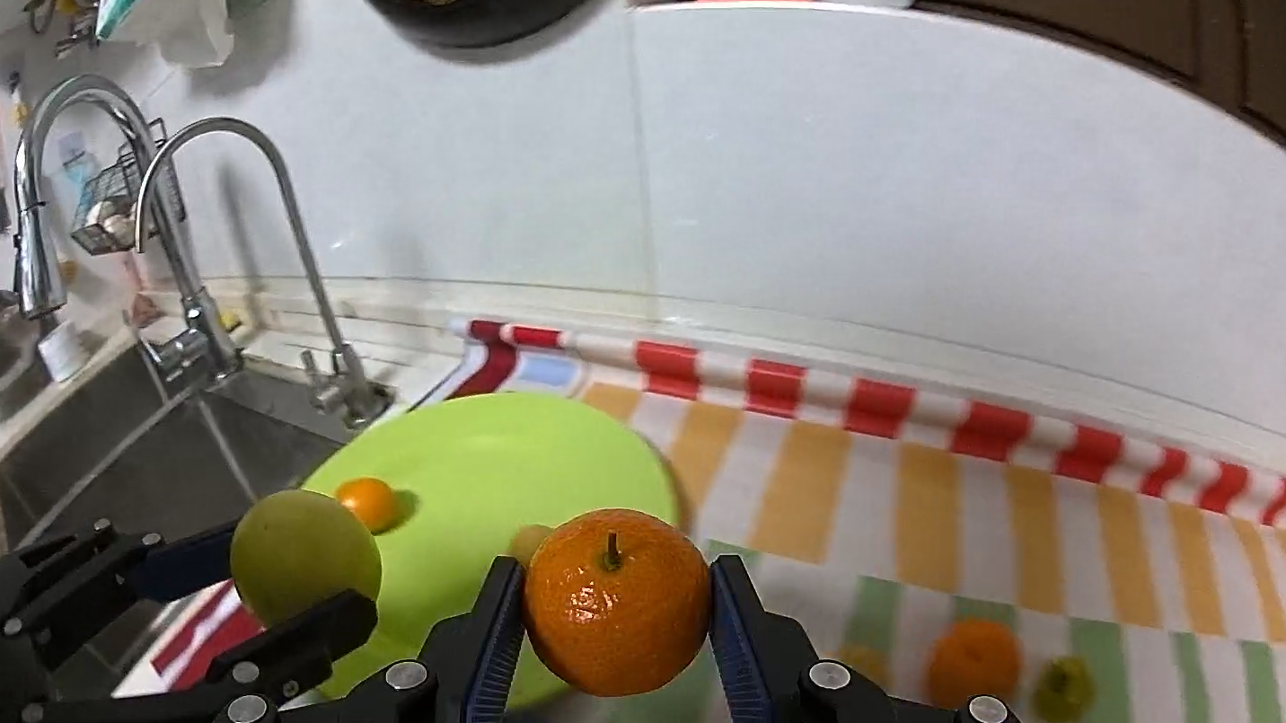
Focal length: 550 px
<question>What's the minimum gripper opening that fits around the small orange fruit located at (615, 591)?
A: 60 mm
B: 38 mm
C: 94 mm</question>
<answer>B</answer>
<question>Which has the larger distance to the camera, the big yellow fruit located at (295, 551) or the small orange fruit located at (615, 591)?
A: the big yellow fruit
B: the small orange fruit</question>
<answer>A</answer>
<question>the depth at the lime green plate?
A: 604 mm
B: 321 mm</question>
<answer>B</answer>
